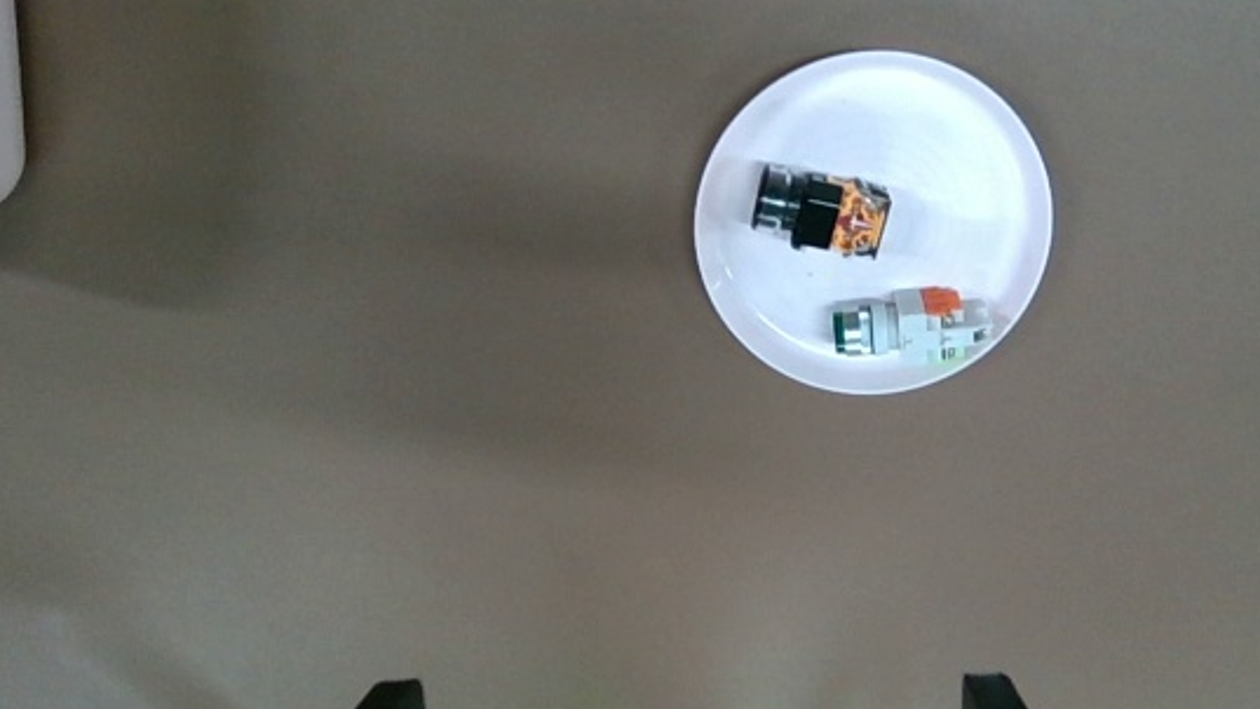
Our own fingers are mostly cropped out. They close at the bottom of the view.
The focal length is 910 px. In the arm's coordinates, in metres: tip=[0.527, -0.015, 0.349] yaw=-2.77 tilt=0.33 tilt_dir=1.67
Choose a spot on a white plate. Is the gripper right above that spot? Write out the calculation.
White plate: at (892, 118)
Where the gripper would land: (784, 212)
Offset right in the picture: about 0.053 m
Offset up in the picture: about 0.044 m
Picture right, in the arm's axes = (cos(yaw), sin(yaw)) = (cos(-2.77), sin(-2.77)) = (-0.932, -0.363)
Picture up, in the arm's axes = (-sin(yaw), cos(yaw)) = (0.363, -0.932)
Move = offset right * picture right + offset up * picture up = 0.053 * (-0.932, -0.363) + 0.044 * (0.363, -0.932) = (-0.033, -0.060) m
Target = tip + move = (0.527, -0.015) + (-0.033, -0.060) = (0.494, -0.075) m
Length of the move = sqrt((-0.033)^2 + (-0.060)^2) = 0.068 m
Lined up (within 0.02 m)? 0.068 >= 0.02, so no
